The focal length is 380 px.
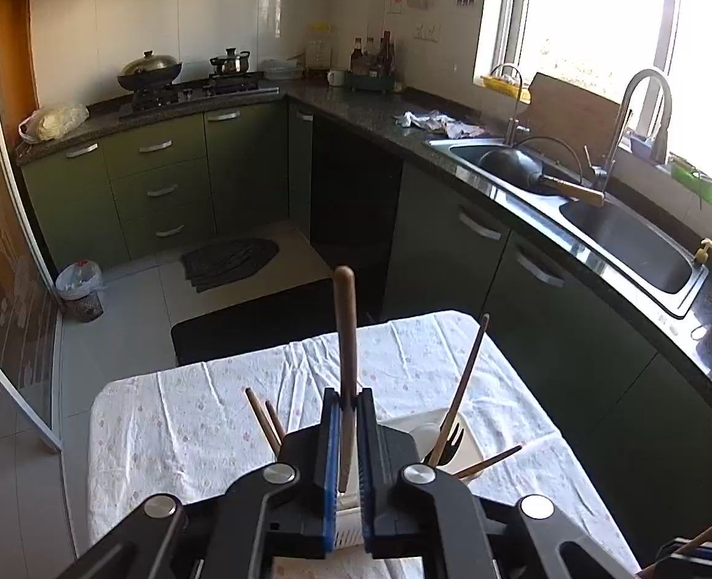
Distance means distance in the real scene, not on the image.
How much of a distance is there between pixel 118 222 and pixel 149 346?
0.635 m

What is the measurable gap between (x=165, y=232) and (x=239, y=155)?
533mm

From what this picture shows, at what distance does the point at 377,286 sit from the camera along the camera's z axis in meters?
1.410

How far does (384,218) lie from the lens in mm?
1228

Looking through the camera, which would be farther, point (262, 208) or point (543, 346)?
point (262, 208)

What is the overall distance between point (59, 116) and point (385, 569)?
1875 millimetres

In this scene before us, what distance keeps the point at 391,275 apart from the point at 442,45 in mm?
1089

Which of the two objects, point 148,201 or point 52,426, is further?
point 148,201

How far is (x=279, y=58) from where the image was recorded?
195.3 cm

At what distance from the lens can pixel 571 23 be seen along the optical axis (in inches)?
38.37

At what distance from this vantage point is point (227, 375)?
1.566 feet

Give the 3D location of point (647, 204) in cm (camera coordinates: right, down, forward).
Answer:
(88.5, -27.0, 87.8)

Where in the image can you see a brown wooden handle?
[346,336]

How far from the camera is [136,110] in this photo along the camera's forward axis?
139.8 centimetres

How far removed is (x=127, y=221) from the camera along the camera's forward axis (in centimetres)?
155.5

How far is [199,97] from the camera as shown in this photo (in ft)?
4.910

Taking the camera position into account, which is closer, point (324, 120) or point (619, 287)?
point (619, 287)

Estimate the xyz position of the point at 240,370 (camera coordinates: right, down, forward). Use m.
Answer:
(-0.156, 0.108, 0.486)
